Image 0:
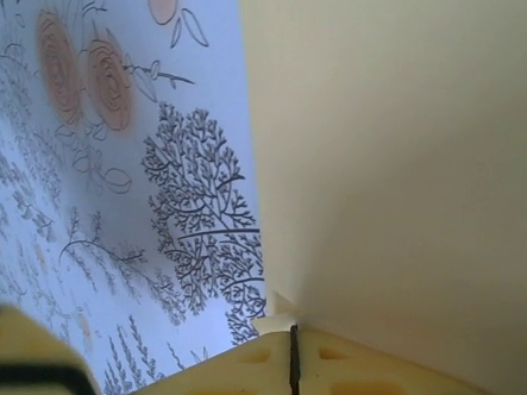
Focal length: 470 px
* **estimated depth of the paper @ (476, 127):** 5.5cm
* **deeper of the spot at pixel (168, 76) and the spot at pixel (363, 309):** the spot at pixel (168, 76)
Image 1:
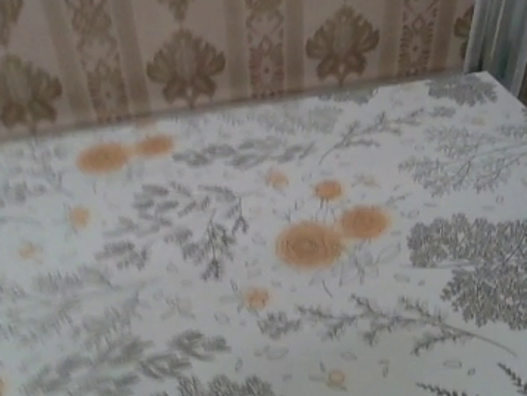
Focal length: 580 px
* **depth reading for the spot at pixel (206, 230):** 37.5cm
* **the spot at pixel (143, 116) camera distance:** 51.5cm
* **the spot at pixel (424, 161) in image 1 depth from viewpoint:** 42.1cm
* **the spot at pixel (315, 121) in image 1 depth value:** 46.6cm
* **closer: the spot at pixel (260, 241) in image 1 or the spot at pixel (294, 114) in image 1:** the spot at pixel (260, 241) in image 1
